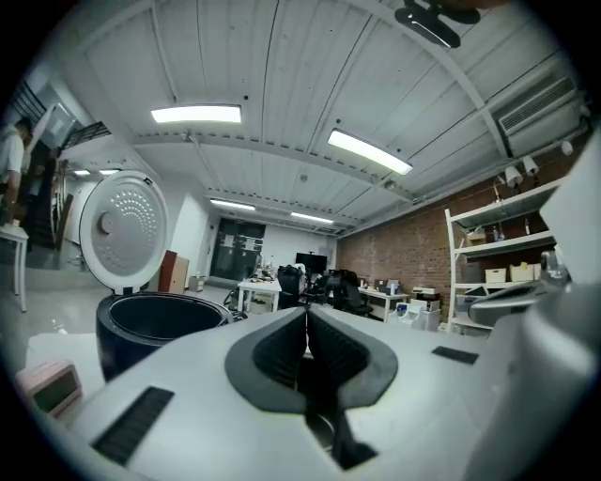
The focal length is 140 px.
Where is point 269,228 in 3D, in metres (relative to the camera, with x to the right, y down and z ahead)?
(-1.250, -0.351, 4.923)

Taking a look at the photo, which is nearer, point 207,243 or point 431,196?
point 431,196

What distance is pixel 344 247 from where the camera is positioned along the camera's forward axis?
5263 mm

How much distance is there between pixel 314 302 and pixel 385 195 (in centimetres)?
374.7

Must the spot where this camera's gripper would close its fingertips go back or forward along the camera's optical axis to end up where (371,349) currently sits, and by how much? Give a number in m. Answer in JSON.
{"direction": "back", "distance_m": 0.052}

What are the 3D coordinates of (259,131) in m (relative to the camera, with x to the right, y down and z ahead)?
(-0.651, -1.570, 1.724)

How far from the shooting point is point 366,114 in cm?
129.5

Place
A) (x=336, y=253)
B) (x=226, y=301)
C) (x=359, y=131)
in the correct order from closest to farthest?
(x=359, y=131) → (x=226, y=301) → (x=336, y=253)

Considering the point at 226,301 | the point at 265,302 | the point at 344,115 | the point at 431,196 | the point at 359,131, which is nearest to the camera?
the point at 344,115

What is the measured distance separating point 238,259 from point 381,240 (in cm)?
464.3

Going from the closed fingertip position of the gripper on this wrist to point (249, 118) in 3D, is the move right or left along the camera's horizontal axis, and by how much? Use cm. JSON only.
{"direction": "left", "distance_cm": 75.4}

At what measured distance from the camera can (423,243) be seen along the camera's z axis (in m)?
2.32

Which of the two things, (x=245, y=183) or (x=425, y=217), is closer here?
(x=425, y=217)

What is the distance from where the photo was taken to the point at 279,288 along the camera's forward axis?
6.885ft

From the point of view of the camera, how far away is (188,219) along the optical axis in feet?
9.67

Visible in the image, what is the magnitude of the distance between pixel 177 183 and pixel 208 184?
2.590 ft

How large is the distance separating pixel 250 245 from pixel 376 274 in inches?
164.37

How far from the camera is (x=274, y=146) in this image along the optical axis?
78.10 inches

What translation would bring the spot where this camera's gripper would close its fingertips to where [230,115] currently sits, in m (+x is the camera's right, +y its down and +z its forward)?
(-0.773, -1.336, 0.980)

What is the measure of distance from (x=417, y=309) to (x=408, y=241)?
5.413 ft

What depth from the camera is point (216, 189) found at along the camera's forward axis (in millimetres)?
3502

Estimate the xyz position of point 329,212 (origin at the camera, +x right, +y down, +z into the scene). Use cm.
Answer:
(77.6, -81.1, 435.4)

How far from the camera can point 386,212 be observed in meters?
3.54

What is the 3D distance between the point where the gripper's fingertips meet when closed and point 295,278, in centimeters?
277.0

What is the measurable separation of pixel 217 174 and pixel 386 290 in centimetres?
451.9

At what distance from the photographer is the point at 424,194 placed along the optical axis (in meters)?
2.32

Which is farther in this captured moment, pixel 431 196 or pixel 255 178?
pixel 255 178
